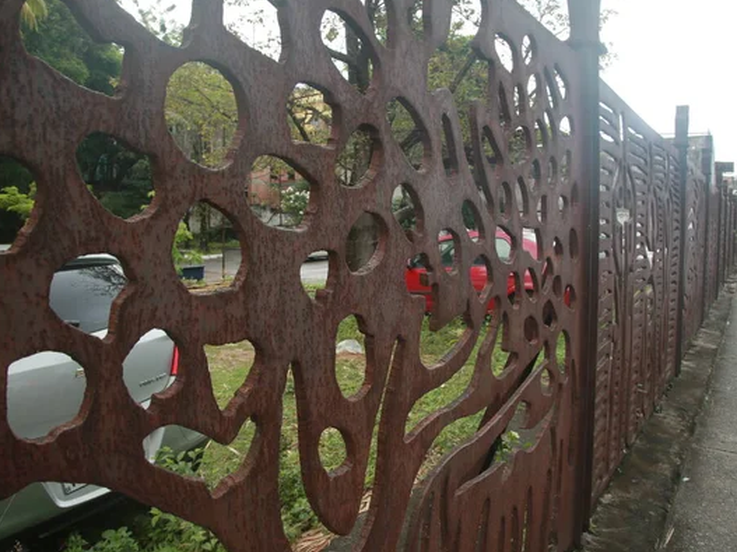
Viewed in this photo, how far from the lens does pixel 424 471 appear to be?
3.35m

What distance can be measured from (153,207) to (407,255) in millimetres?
594

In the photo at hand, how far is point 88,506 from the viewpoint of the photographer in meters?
2.56

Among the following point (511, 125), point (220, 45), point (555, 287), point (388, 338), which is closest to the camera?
point (220, 45)

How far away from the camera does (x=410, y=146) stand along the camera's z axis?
6.91 m

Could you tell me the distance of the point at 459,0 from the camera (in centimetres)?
740

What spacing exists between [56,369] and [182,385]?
170 centimetres

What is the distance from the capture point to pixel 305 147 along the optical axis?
103 cm

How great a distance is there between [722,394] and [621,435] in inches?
87.8

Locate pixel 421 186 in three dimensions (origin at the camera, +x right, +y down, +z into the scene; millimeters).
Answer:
(111, -188, 1303)

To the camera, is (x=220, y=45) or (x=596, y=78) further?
(x=596, y=78)

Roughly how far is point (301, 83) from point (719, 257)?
1098 centimetres

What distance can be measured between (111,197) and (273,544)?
63.9 feet

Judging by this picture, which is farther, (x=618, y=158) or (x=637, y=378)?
(x=637, y=378)

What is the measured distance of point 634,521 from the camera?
266 centimetres

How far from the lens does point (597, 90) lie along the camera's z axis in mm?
2185

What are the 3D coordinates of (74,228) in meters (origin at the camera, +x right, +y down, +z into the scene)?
(-0.34, -0.06, 0.73)

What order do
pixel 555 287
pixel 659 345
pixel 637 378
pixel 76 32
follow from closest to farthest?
pixel 555 287
pixel 637 378
pixel 659 345
pixel 76 32

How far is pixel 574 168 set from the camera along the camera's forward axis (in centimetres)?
214

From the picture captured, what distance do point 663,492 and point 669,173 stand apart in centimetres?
220

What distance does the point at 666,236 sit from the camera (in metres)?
3.98

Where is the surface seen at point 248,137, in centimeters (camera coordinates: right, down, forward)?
(-18, -21, 93)

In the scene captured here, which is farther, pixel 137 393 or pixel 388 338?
pixel 137 393
